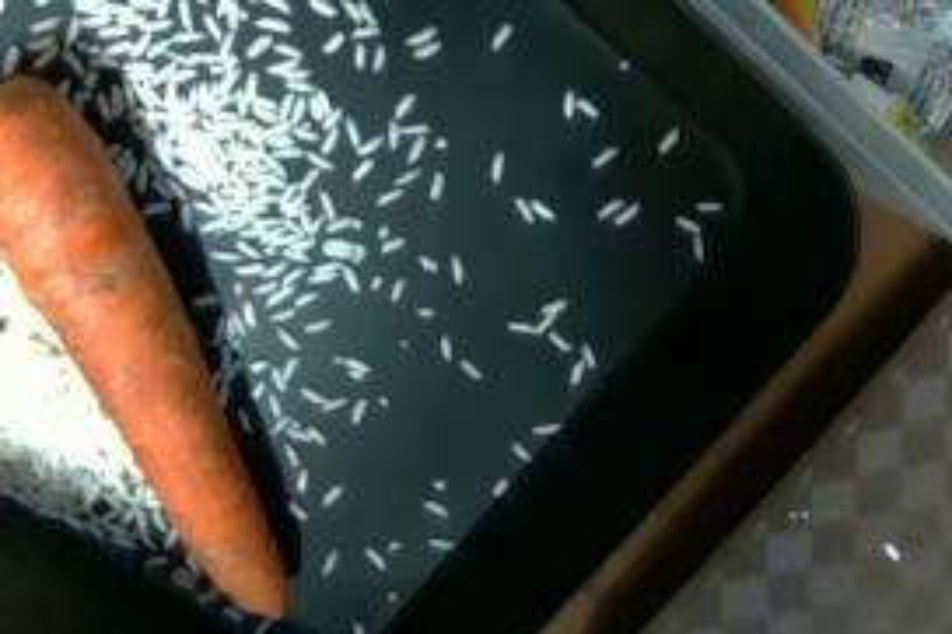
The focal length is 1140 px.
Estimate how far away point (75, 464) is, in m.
0.263
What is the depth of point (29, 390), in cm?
25.6
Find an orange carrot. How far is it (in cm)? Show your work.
Position in the image: (61, 218)
Opposite edges: (87, 378), (188, 320)
Size in the image = √((188 - 87)² + (378 - 320)²) = 116 px
True size ≈ 2.4 cm
Depth = focal length × true size / size in the image = 1140 × 2.4 / 116 = 23.6 cm
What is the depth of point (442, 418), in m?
0.276
